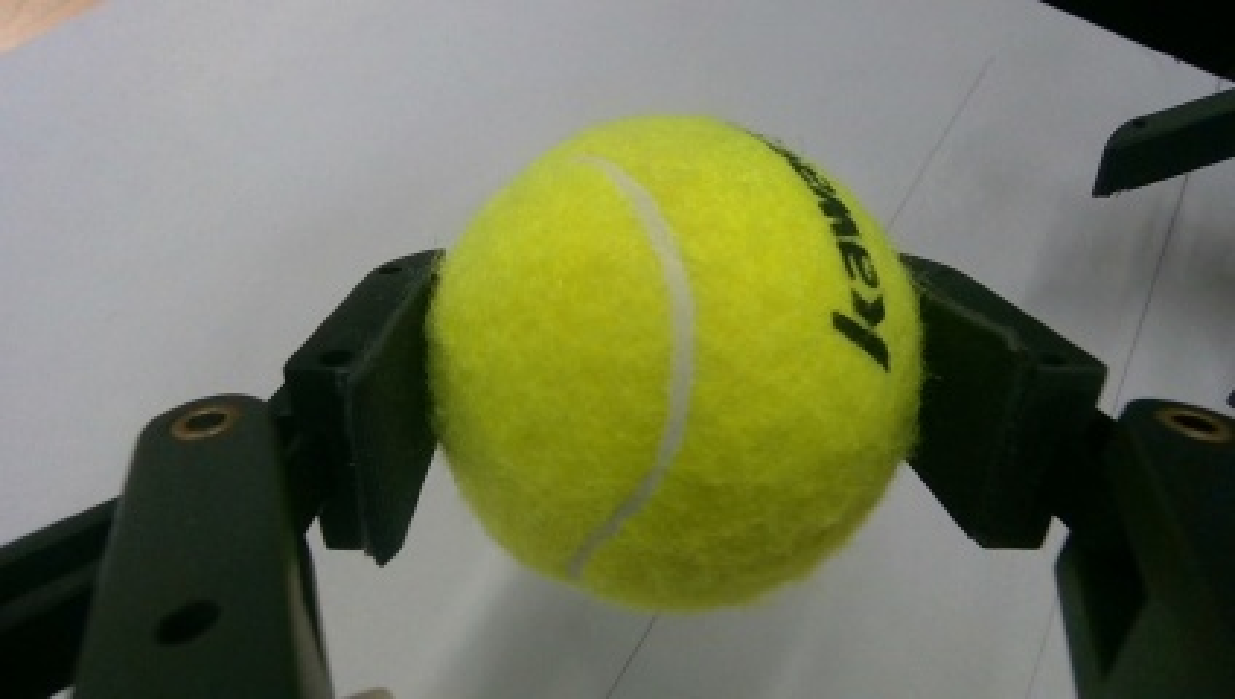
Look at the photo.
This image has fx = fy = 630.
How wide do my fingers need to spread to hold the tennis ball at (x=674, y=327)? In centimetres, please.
6.7 cm
